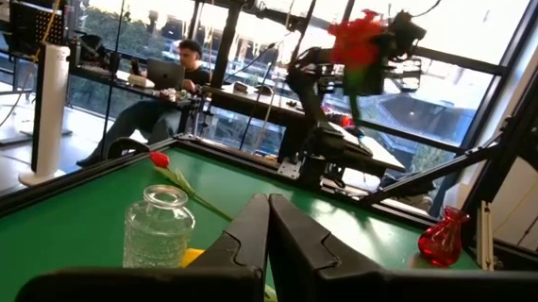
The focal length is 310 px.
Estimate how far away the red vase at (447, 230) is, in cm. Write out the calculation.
True size: about 11.6 cm
Endpoints: (431, 262), (458, 209)
Apparent size = sqrt((458 - 431)^2 + (262 - 209)^2) = 59 px
Distance = focal length * true size / apparent size = 310 * 11.6 / 59 = 60.9 cm
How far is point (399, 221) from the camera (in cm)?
72.8
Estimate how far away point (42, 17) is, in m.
2.116
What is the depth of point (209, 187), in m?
0.634
